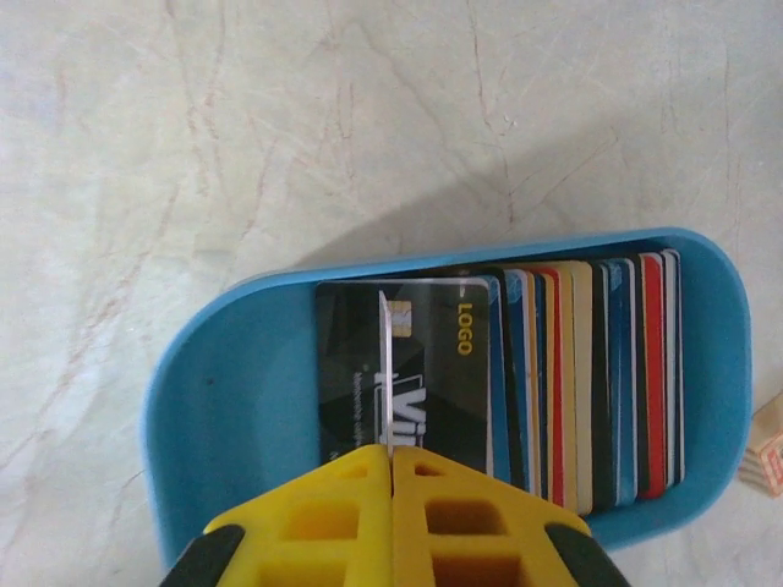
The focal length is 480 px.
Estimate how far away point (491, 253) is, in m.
0.133
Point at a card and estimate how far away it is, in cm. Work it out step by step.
Position in the image: (438, 361)
Edges: (319, 376), (489, 374)
Span in the image = sqrt((489 - 319)^2 + (376 - 374)^2) = 170 px
Physical span: about 5.1 cm
Depth = focal length * physical span / span in the image = 480 * 5.1 / 170 = 14.4 cm
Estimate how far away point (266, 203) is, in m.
0.155
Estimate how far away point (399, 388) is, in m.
0.139
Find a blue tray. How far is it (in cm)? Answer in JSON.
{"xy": [229, 424], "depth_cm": 15.2}
